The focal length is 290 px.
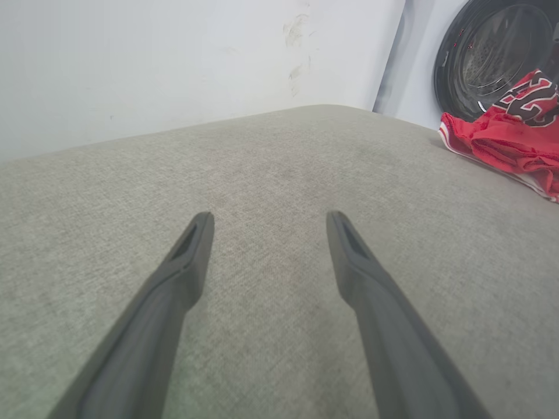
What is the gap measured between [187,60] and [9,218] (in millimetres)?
417

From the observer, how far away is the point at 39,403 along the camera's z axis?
0.087m

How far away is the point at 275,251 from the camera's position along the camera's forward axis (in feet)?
0.523

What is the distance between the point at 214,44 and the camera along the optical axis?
0.505 metres

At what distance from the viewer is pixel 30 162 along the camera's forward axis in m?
0.224

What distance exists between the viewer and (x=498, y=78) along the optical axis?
878 millimetres

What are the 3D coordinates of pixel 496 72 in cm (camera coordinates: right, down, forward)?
(69.1, -43.7, 86.9)

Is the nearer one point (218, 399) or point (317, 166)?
point (218, 399)

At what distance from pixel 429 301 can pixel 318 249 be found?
0.062 metres

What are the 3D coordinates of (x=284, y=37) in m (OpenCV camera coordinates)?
(0.011, -0.380, 0.615)

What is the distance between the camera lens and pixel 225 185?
212 millimetres

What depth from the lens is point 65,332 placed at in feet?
0.352

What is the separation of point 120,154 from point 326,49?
2.179 feet

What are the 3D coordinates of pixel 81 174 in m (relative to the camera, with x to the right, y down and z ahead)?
(-0.146, -0.026, 0.208)

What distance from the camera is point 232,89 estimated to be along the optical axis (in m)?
0.577

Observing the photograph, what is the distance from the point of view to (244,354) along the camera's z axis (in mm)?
110

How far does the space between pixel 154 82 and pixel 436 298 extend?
1.623 feet

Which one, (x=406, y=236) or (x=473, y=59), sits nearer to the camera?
(x=406, y=236)

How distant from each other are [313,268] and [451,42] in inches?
39.45

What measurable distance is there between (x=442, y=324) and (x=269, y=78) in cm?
61.9

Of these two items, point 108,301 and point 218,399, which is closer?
point 218,399

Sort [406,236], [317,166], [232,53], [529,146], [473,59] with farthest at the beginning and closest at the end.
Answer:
[473,59]
[232,53]
[529,146]
[317,166]
[406,236]

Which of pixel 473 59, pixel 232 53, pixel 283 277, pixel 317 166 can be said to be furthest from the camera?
pixel 473 59
